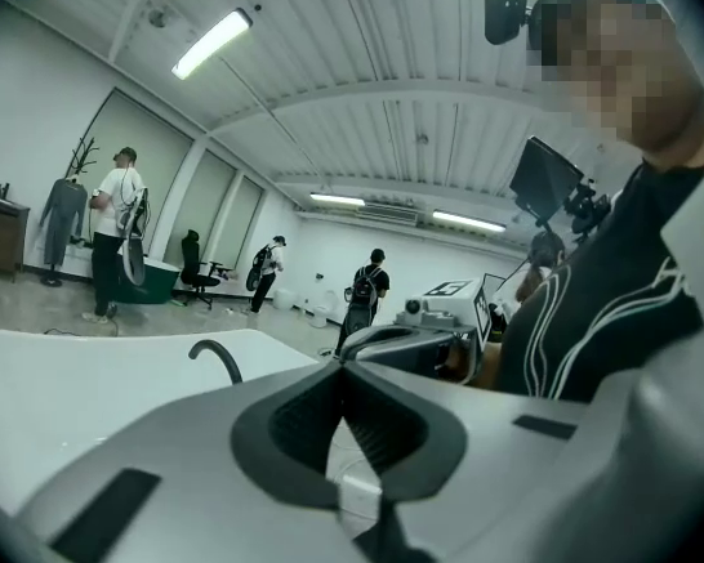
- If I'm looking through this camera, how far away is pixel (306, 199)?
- Approximately 4.20 m
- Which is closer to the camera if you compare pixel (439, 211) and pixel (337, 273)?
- Pixel (439, 211)
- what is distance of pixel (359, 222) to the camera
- Approximately 4.04 m
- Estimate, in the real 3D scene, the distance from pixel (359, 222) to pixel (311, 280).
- Approximately 1.75 m
